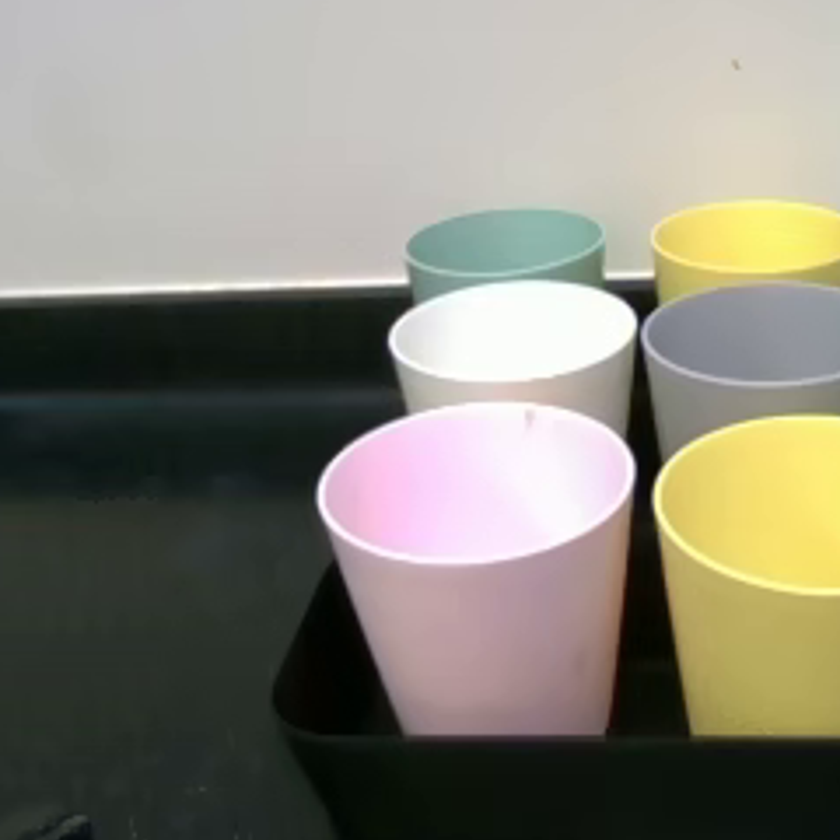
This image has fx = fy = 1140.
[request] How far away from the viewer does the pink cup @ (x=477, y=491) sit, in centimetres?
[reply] 30.6
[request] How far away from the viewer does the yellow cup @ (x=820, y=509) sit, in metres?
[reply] 0.297
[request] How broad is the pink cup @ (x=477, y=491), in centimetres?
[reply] 6.6
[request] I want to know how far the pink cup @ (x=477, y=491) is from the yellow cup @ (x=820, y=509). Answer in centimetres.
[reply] 9.1
